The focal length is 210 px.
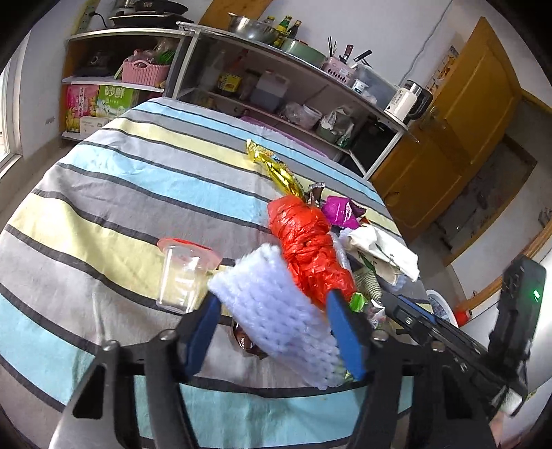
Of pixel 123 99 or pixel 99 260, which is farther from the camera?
pixel 123 99

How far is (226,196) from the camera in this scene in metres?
0.228

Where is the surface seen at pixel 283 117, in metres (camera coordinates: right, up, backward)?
(0.056, 0.649, -1.026)

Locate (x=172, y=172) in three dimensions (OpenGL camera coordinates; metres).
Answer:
(-0.114, 0.074, -0.215)

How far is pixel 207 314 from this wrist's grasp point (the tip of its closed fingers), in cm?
5.2

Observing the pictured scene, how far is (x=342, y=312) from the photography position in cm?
9.3

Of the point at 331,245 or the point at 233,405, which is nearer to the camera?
the point at 233,405

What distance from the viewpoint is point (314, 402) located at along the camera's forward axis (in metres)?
0.122

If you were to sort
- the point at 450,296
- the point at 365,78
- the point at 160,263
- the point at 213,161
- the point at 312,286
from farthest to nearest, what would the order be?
the point at 450,296 → the point at 365,78 → the point at 213,161 → the point at 312,286 → the point at 160,263

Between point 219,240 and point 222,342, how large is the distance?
0.294 ft

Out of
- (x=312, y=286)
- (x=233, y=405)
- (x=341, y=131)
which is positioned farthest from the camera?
(x=341, y=131)

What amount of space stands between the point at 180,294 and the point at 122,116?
324 mm

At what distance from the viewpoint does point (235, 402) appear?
10.1 centimetres

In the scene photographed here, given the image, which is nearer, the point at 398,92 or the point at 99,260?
the point at 99,260

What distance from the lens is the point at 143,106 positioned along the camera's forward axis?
0.289 m

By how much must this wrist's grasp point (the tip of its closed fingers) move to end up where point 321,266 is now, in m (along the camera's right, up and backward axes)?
(0.040, 0.011, -0.040)

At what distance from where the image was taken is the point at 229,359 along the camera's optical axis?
0.123 metres

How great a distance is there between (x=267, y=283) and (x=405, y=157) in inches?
50.43

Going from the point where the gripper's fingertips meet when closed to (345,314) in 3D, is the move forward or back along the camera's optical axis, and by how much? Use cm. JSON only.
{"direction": "back", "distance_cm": 3.9}

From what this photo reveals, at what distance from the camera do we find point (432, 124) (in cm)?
80.9

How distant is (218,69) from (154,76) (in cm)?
36.2

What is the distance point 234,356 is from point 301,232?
0.112 m

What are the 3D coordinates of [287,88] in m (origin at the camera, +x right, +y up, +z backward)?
(0.076, 0.779, -0.915)

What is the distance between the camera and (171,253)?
0.409 feet

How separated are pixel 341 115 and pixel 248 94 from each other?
0.515m

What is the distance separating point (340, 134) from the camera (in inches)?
43.23

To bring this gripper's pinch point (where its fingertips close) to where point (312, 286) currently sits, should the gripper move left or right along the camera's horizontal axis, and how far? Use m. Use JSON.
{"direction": "right", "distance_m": 0.033}
